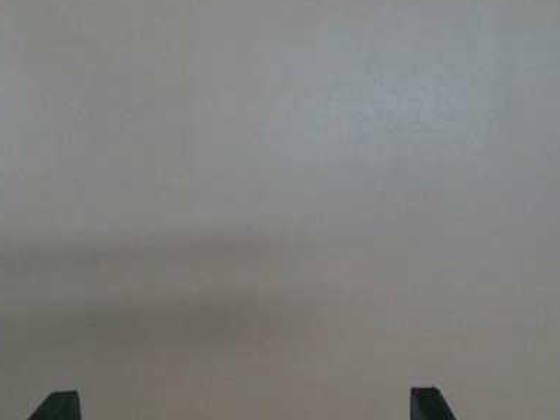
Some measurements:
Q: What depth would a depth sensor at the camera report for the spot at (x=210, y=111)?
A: 638 mm.
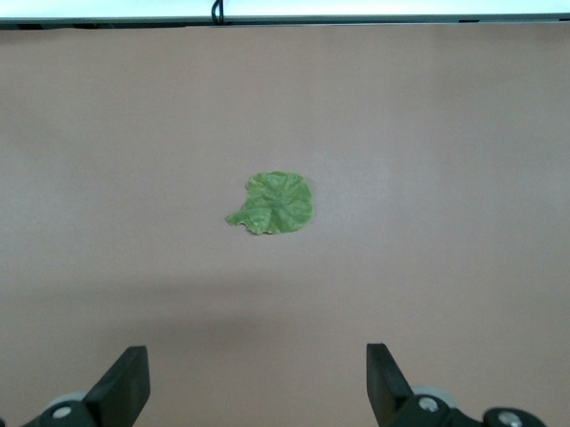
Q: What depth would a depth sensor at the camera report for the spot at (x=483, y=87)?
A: 645 mm.
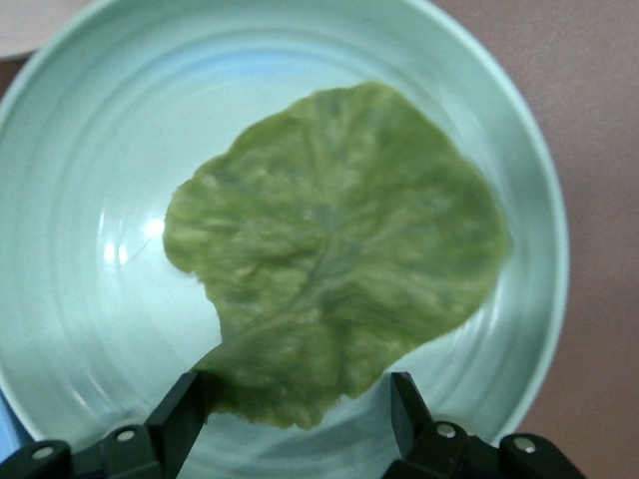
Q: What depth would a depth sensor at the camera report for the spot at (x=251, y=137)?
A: 147 mm.
